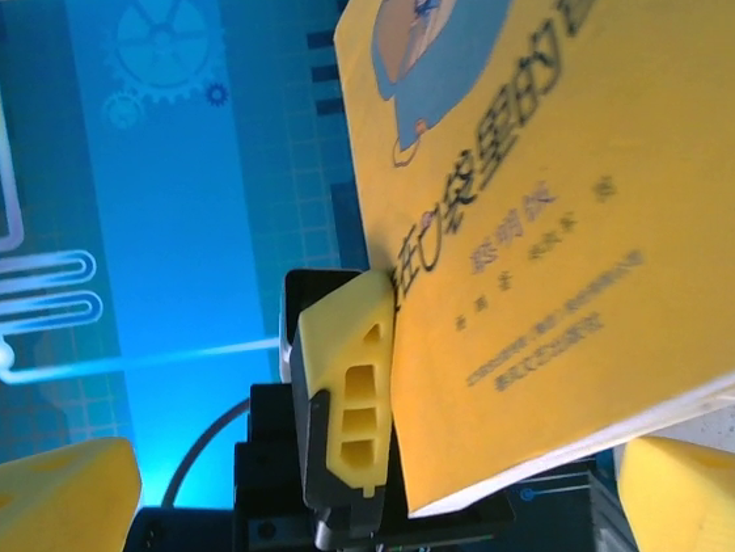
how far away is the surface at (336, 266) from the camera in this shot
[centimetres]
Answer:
About 66.8cm
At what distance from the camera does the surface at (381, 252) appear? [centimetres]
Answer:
About 16.3cm
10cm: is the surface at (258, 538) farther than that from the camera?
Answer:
Yep
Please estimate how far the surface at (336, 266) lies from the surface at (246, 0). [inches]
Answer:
About 14.2in
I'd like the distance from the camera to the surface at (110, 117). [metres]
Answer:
About 0.652m
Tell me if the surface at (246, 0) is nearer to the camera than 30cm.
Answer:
Nope
